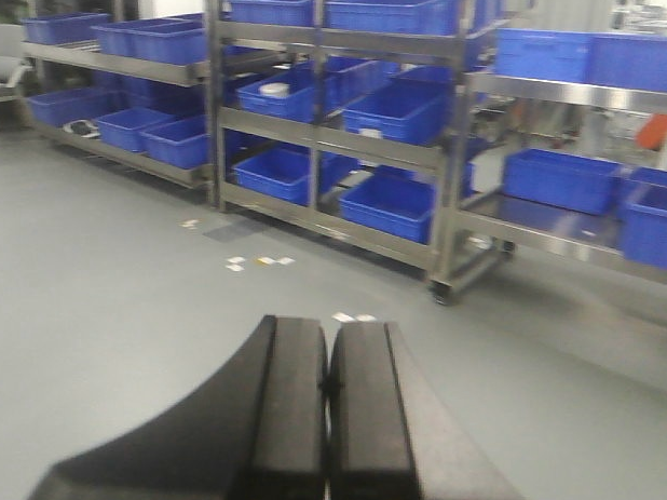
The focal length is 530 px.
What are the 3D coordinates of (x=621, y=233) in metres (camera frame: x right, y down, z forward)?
(1.076, -0.062, 2.047)

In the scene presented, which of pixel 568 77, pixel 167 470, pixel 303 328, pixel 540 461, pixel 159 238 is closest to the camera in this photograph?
pixel 167 470

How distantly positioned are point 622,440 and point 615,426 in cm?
5.4

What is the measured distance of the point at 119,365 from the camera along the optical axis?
1.609 metres

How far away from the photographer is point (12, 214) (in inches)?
103.46

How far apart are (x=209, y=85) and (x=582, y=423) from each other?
7.188ft

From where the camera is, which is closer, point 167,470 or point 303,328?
point 167,470

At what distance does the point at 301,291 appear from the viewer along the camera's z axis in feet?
6.929

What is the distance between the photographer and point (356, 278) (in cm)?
225.0

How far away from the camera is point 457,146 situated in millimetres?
2071

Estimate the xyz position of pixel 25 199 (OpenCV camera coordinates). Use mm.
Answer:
(-1651, -272, 2830)

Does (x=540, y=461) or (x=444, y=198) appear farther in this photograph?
(x=444, y=198)

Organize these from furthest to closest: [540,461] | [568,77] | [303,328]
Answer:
[568,77] → [540,461] → [303,328]

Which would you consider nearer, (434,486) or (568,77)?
(434,486)

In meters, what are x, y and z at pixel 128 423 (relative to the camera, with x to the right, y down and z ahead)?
(-0.537, 0.455, 1.415)

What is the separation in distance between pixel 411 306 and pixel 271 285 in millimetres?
556

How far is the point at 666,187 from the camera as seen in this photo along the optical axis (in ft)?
6.781

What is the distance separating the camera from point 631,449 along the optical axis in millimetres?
1483

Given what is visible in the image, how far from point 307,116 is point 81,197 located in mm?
1354

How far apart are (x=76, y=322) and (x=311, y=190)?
1.176 m

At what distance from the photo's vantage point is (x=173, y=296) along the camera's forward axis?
2002mm

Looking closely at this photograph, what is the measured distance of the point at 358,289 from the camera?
215.0 cm

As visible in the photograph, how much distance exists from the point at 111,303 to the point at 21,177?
5.702 ft
